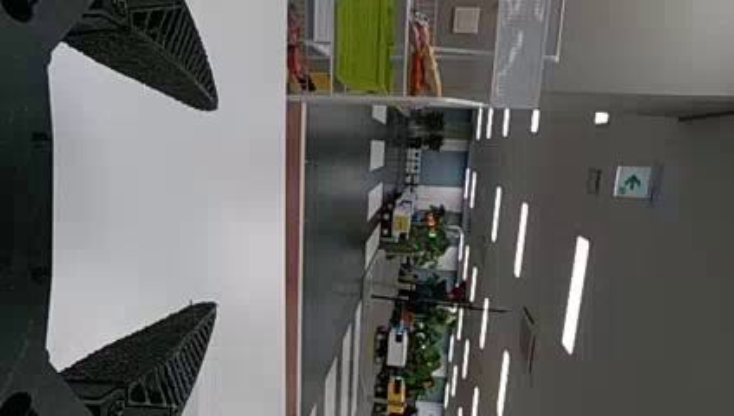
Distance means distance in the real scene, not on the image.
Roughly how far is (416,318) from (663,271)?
17.446ft

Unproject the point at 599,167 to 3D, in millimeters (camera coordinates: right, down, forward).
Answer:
(2291, -385, 3666)

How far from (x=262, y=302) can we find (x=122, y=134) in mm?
328

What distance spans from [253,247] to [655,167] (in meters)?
3.219

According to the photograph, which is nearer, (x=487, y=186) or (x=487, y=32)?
(x=487, y=32)

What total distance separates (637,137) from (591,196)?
0.906m

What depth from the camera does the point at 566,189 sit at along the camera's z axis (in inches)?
174.45

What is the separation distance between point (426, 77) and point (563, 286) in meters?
3.847

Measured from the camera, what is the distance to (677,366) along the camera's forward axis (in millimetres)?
2392

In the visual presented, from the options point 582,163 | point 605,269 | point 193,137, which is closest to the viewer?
point 193,137

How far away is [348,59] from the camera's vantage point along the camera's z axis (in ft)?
4.555

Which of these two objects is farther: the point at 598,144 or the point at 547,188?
the point at 547,188

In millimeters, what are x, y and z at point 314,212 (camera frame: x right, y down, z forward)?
(-488, 55, 3459)

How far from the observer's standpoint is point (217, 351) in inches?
16.96

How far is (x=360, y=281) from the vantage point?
5.970 m

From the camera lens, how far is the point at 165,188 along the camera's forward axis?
0.329m

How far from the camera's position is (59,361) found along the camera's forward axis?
0.796ft

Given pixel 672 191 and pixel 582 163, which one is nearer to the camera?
pixel 672 191

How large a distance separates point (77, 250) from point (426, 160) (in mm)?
7426

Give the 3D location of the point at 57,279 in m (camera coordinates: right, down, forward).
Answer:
(-0.198, 0.047, 0.237)

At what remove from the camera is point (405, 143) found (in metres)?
7.577

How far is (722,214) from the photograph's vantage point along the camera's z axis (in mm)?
2138

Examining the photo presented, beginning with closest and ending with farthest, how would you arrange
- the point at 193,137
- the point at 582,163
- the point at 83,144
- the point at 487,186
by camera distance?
1. the point at 83,144
2. the point at 193,137
3. the point at 582,163
4. the point at 487,186
